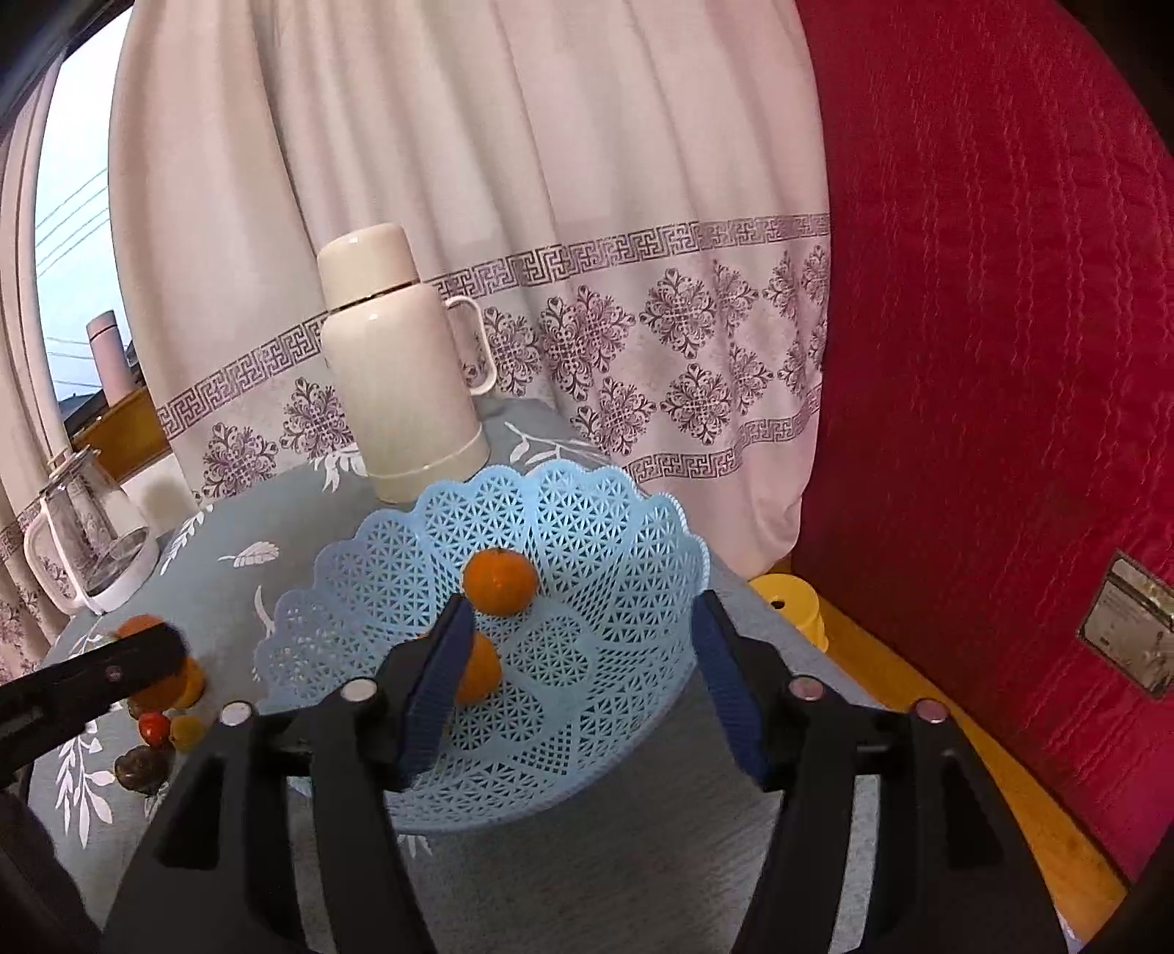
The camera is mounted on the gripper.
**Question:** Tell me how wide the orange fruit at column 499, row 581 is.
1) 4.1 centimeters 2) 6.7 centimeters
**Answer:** 1

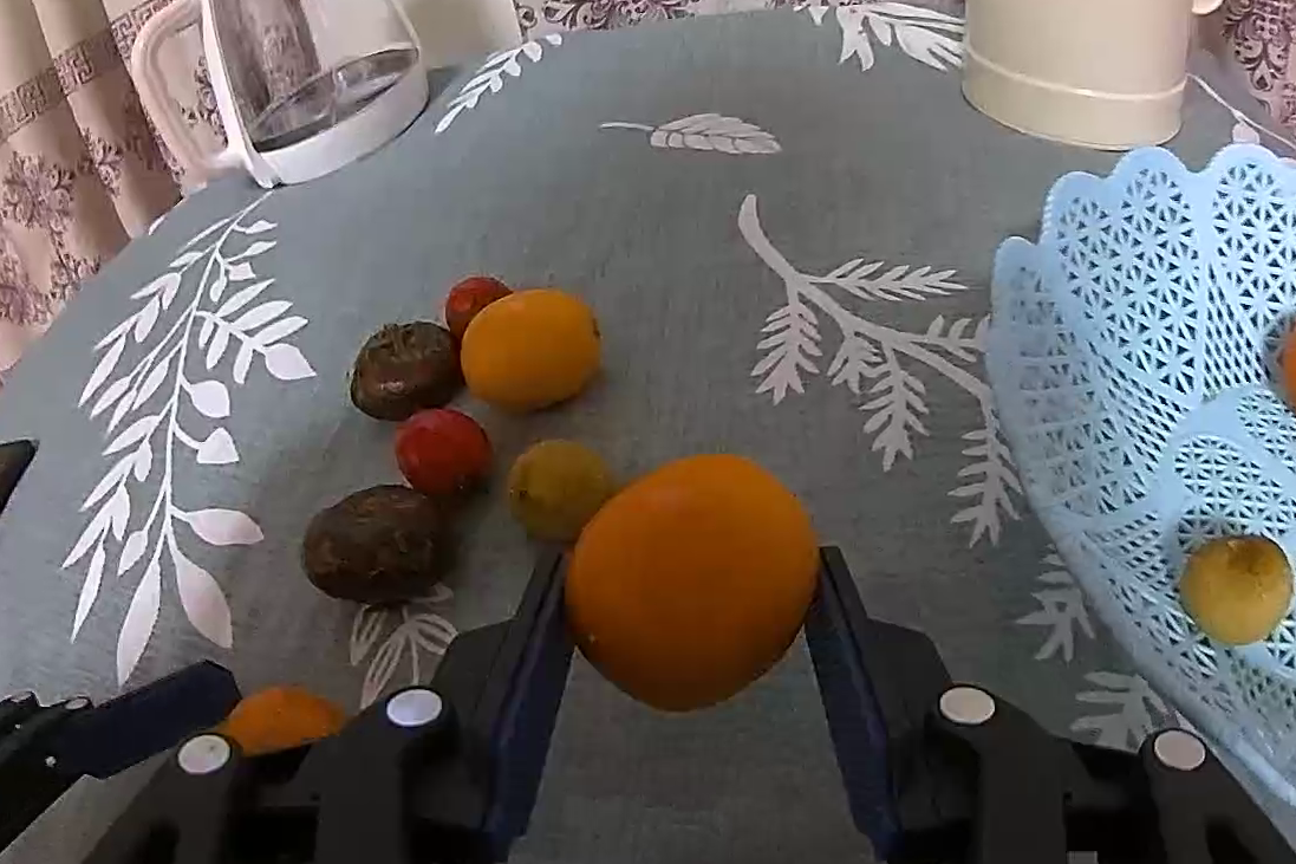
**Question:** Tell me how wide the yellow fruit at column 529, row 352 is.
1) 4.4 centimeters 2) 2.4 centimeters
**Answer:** 1

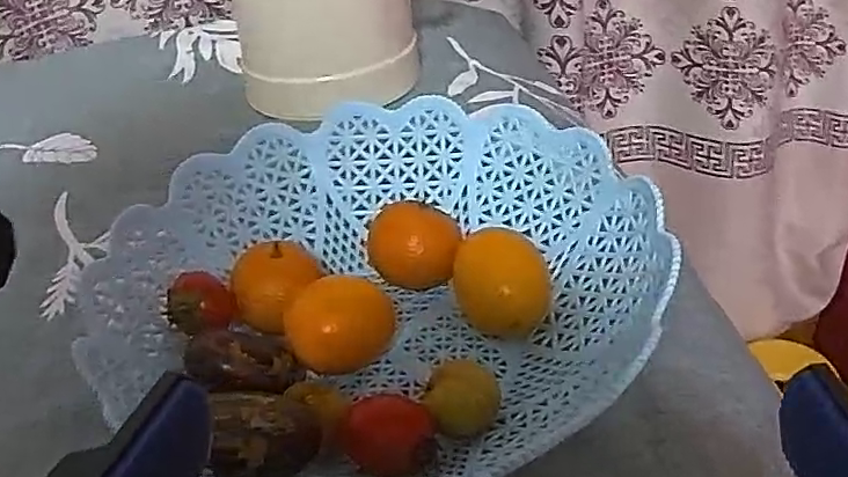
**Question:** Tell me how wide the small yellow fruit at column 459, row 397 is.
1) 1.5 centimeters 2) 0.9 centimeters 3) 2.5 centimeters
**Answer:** 3

